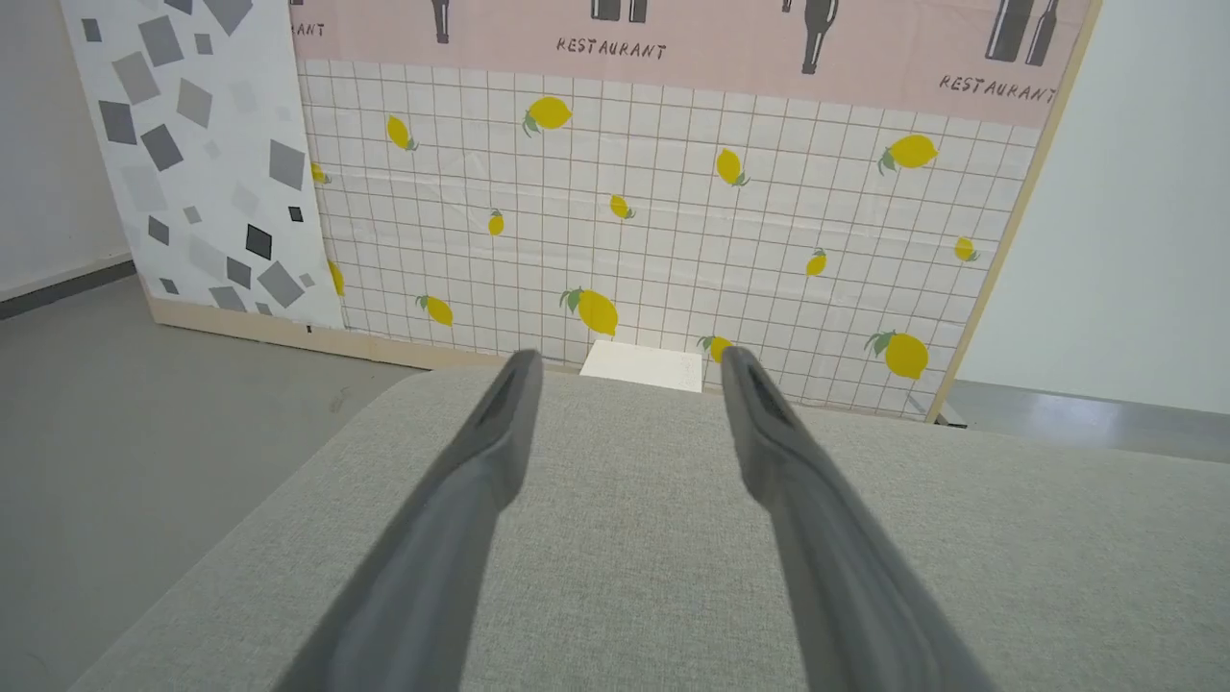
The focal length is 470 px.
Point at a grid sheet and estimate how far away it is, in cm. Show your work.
Location: (634, 229)
Edge pixels: (317, 186), (985, 274)
Size in pixels = sqrt((985 - 317)**2 + (274 - 186)**2) = 674 px
Actual size ~ 122.1 cm
Distance = focal length * actual size / size in pixels = 470 * 122.1 / 674 = 85.1 cm
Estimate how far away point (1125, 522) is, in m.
0.296
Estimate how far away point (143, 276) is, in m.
1.073
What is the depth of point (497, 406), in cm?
9.5
